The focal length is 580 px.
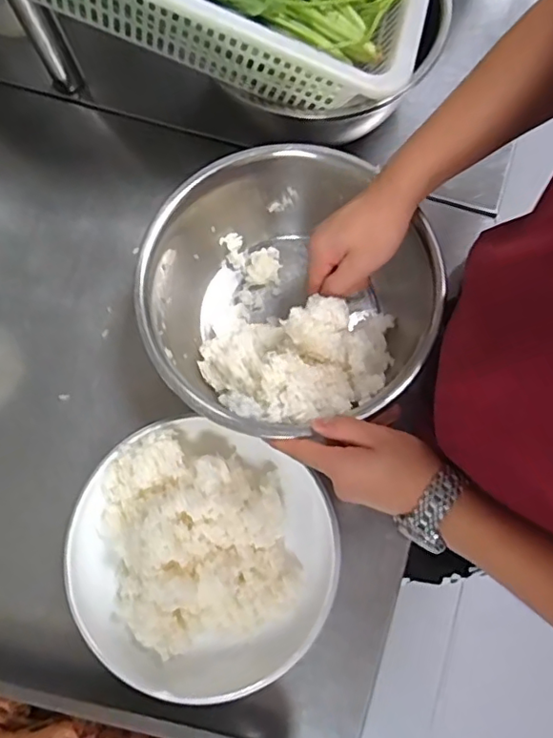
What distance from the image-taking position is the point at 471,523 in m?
0.415

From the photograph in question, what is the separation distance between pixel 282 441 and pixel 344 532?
14.1cm

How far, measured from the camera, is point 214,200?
0.588 meters

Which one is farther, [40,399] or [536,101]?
[40,399]

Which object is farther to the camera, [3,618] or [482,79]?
[3,618]

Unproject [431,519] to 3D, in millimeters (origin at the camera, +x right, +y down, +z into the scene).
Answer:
(116, 112, 432)

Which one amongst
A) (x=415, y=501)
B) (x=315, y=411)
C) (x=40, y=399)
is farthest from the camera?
(x=40, y=399)

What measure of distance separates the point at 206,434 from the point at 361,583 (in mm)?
208

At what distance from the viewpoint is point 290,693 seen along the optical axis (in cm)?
53.1

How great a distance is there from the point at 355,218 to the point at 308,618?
1.149 ft

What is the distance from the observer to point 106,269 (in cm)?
64.6

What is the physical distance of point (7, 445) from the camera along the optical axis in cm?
61.1

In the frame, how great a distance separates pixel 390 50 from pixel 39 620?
0.634m

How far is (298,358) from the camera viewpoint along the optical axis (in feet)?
1.675

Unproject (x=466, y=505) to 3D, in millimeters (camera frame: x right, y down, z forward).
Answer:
(138, 99, 418)

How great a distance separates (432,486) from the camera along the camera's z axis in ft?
1.400

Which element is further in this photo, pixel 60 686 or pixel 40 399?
pixel 40 399

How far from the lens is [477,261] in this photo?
0.461 m

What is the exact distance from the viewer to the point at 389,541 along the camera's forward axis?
565mm

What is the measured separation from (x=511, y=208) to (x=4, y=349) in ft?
1.927

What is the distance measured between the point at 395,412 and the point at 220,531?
0.605 ft

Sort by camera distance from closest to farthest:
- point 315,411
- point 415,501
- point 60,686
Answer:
point 415,501
point 315,411
point 60,686

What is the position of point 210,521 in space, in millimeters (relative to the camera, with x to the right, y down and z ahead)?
(-58, 134, 507)
